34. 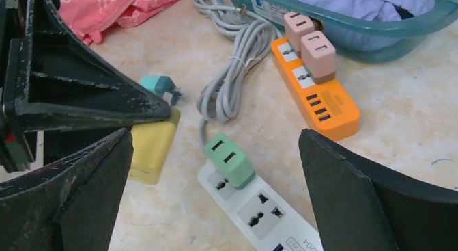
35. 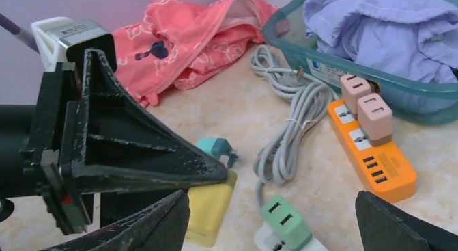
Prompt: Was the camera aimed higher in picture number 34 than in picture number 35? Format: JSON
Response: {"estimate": "no"}

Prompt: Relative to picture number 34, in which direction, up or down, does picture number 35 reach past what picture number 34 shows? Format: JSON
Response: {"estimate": "up"}

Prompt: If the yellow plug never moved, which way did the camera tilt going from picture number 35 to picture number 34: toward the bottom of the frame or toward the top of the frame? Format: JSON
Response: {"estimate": "toward the bottom of the frame"}

